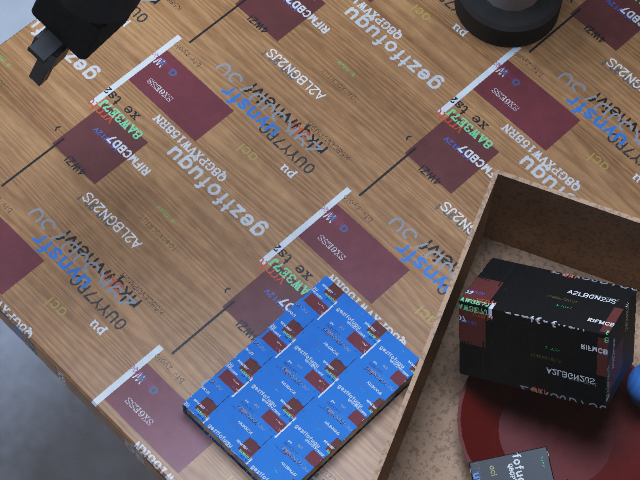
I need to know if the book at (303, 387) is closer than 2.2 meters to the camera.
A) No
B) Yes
B
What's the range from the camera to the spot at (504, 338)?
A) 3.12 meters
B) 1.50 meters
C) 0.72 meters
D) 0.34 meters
B
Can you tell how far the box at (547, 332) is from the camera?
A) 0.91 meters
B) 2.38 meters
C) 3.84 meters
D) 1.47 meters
D
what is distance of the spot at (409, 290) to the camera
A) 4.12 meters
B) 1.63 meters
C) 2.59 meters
B
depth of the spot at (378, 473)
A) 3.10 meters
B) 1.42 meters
B
